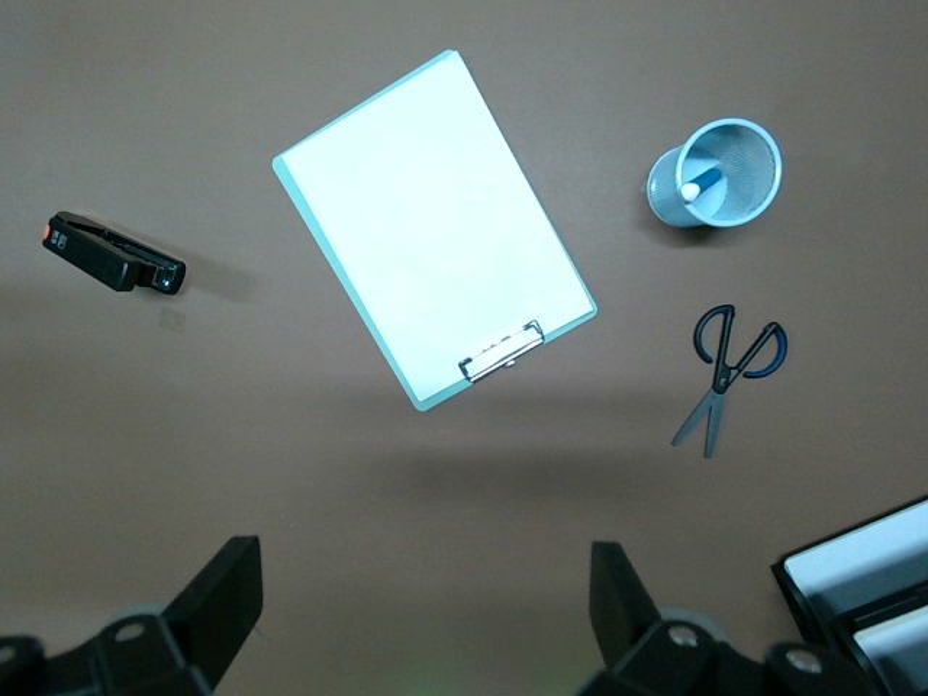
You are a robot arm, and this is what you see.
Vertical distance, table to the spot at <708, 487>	0.0 centimeters
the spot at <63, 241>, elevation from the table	5.7 centimeters
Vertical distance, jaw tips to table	44.2 centimeters
